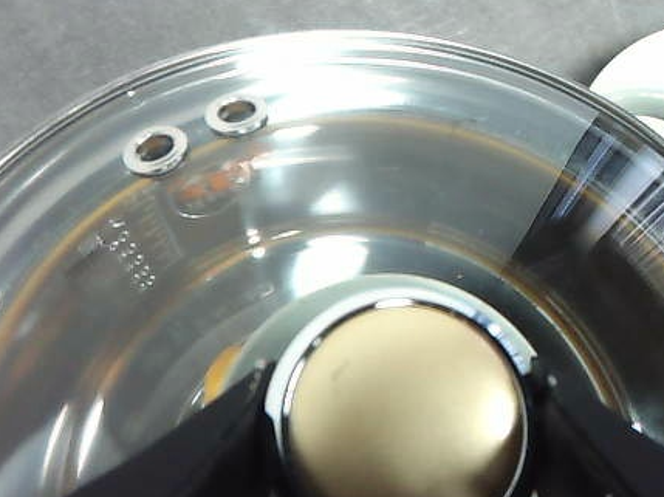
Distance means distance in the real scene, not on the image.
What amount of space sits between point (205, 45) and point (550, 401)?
12.66 inches

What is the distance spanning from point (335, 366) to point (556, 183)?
0.384 feet

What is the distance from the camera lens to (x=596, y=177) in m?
0.199

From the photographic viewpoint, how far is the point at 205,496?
0.320 feet

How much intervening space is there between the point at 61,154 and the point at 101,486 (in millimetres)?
132

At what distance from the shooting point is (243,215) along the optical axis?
217 mm

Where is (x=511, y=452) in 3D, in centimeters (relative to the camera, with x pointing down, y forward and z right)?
(3.2, 10.9, 2.8)

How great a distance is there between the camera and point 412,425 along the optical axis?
4.34 inches

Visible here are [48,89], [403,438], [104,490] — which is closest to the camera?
[104,490]

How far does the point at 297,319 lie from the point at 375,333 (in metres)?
0.021

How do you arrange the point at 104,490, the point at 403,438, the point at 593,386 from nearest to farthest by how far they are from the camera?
1. the point at 104,490
2. the point at 403,438
3. the point at 593,386

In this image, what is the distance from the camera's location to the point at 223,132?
0.206 metres

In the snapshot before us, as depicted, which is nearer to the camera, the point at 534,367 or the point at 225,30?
the point at 534,367

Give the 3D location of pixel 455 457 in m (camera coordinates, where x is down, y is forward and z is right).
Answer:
(0.033, 0.108, 0.019)

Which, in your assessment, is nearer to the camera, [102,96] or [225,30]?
[102,96]

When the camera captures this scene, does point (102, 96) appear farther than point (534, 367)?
Yes

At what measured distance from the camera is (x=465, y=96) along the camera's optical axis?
0.207 metres

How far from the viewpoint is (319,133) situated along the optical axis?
211mm

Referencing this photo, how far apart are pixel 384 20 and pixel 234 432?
32.9 cm

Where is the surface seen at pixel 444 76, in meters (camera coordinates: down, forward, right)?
(-0.052, 0.208, 0.034)

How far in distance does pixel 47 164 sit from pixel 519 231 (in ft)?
0.444

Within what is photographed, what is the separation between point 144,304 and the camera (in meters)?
0.218

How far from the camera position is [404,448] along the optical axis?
109mm
